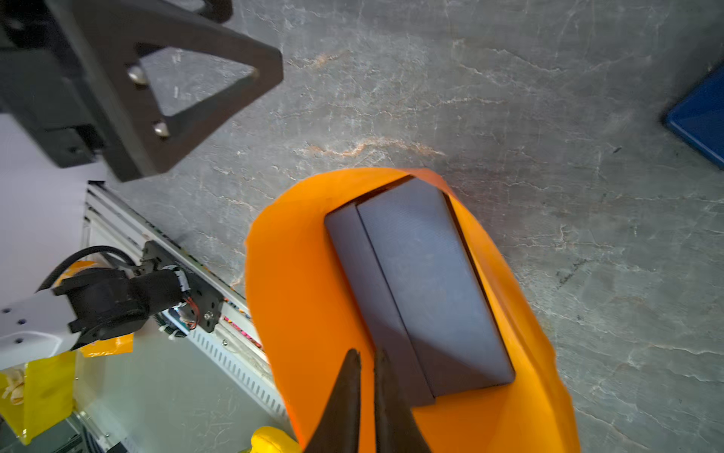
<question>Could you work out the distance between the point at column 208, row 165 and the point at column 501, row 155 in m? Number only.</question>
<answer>0.410</answer>
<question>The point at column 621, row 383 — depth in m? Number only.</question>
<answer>0.234</answer>
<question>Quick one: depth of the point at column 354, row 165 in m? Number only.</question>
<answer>0.309</answer>
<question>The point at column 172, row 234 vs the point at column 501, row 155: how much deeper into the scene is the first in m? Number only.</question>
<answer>0.198</answer>
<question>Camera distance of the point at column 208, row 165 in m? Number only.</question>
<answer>0.400</answer>
